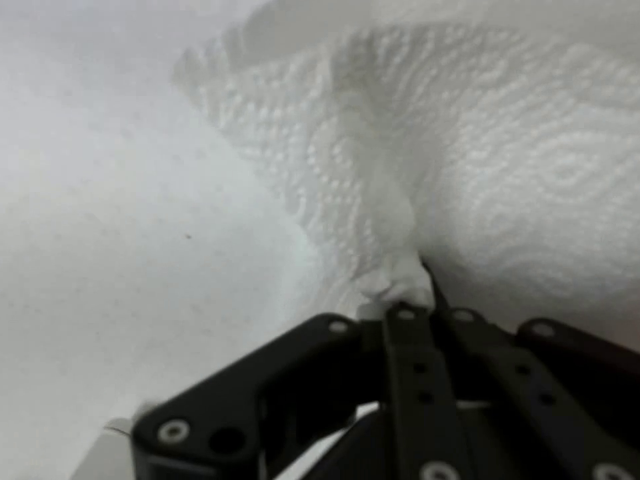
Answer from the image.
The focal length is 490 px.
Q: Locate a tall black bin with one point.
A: I can't spot any tall black bin.
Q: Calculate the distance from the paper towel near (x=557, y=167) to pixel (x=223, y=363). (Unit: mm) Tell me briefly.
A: It's about 169 mm.
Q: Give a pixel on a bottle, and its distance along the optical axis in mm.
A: I can't answer that: there isn't a bottle in the photo.
